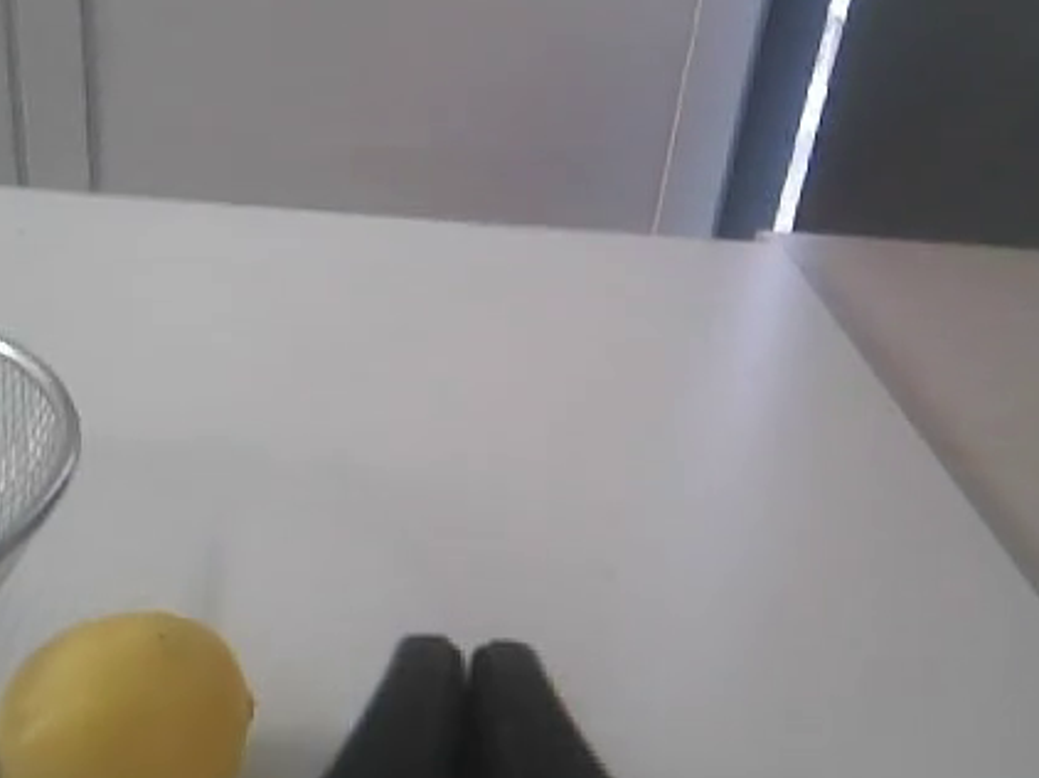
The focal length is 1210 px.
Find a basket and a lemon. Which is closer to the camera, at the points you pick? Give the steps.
Basket: pixel (25, 387), depth ≈ 39.5 cm
Lemon: pixel (119, 722), depth ≈ 28.9 cm
Depths: 28.9 < 39.5
Answer: lemon
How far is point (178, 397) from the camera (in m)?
0.531
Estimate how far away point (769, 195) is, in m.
1.022
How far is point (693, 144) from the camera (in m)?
0.998
